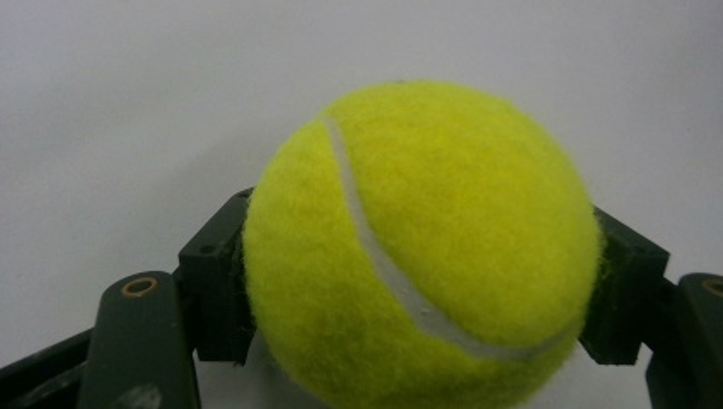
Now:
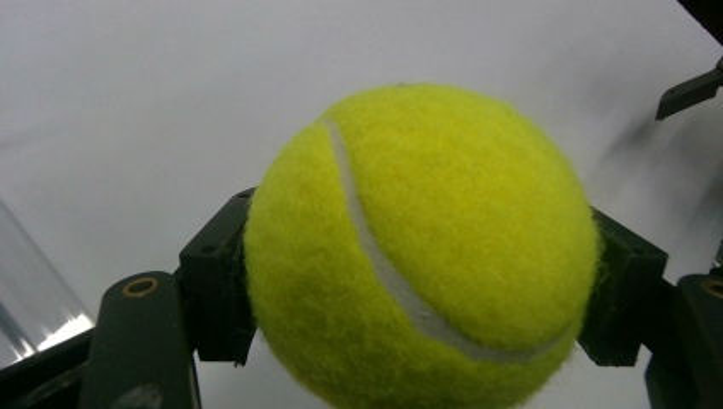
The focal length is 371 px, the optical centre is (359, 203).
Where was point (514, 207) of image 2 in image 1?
moved
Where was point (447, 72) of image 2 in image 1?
[505, 53]
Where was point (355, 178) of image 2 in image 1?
moved
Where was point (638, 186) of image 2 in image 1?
out of view
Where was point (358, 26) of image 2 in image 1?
out of view
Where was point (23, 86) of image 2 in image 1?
out of view
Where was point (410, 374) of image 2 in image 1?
moved
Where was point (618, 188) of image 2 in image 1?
out of view
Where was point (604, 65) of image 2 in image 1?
out of view
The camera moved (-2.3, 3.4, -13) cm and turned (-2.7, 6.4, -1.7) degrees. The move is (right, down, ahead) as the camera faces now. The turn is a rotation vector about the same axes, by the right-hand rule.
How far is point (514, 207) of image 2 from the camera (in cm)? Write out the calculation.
In image 1: it moved, so can't triangulate
Estimated depth ≈ 5.6 cm
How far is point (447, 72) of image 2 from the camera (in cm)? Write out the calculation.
In image 1: (505, 53)
Lens distortion: small
Corrected for the turn = (505, 53) rotated by (2.7, -6.4, 1.7) degrees = (466, 42)
Parallax in y = 42 − 72 = -30 px
Pixels from centre = 42 − 203 = -161 px
Depth = (focal length × move down − pixels from centre × move ahead) ÷ parallax = (371 × 3.4 − (-161) × (-13)) ÷ (-30) = (1261.4 − 2093) ÷ (-30) = -831.6 ÷ (-30) = 27.7 cm
